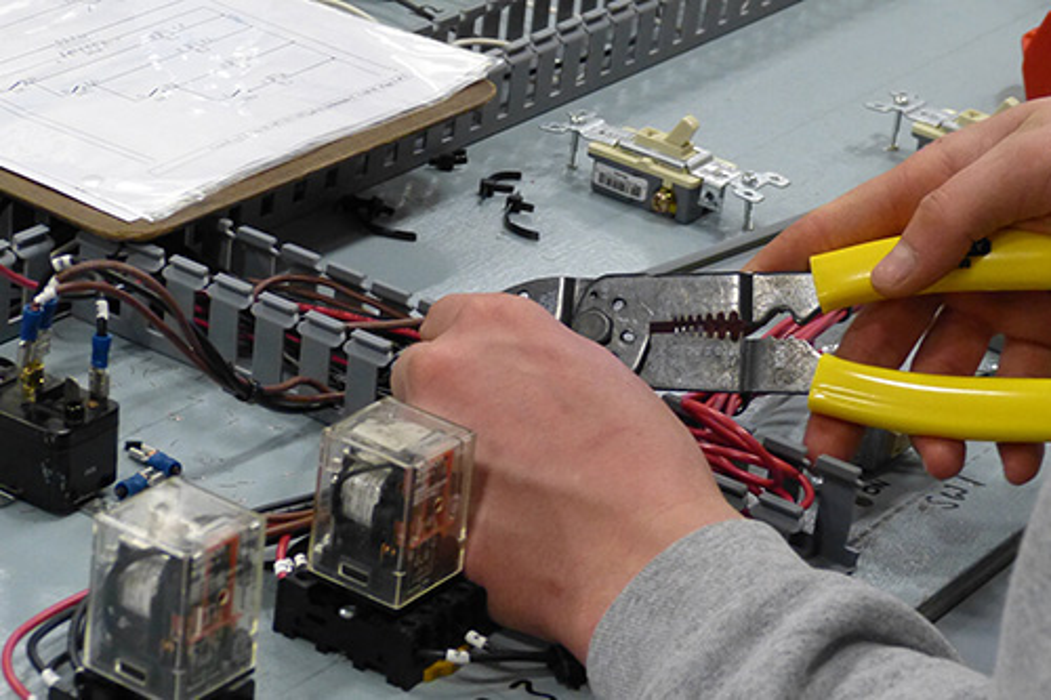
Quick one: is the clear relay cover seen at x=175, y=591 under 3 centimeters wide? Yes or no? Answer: no
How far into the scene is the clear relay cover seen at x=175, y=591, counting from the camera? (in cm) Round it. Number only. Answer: 59
